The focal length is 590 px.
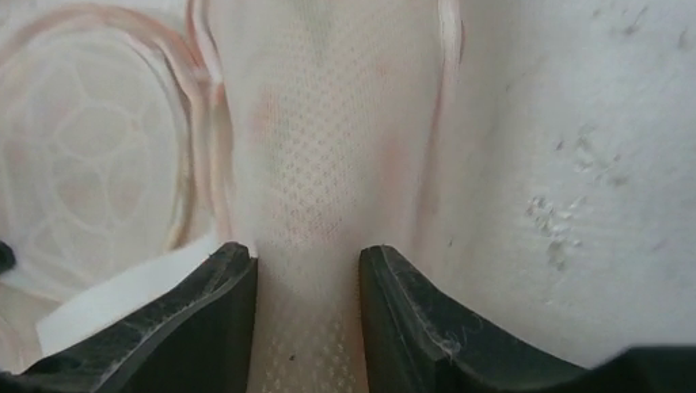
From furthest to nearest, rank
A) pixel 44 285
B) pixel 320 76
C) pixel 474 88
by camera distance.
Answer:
1. pixel 44 285
2. pixel 474 88
3. pixel 320 76

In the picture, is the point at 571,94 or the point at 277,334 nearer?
the point at 277,334

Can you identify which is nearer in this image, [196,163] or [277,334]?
[277,334]

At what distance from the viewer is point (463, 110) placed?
0.255 metres

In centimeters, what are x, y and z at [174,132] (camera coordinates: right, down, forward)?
(-9.2, -3.4, 30.5)

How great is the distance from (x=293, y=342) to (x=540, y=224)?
13.7 centimetres

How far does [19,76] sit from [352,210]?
1.006ft

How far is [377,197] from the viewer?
0.152 meters

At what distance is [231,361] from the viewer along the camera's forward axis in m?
0.114

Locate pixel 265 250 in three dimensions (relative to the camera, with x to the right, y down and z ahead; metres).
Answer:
(-0.020, 0.013, 0.142)

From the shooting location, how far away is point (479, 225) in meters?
0.245

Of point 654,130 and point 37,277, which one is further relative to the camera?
point 37,277

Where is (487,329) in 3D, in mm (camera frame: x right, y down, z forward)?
(21, 20, 91)

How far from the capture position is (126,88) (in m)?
0.321

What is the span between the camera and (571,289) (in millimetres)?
229

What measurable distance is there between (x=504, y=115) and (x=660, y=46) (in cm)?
6.2

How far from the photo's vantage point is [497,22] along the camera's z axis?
0.831 feet

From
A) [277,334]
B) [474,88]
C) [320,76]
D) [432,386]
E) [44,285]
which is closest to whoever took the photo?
[432,386]

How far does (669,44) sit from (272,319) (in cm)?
18.7

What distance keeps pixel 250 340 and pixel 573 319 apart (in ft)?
0.460

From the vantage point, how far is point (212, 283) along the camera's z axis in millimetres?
110

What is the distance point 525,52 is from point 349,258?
149 mm

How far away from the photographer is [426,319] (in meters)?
0.094
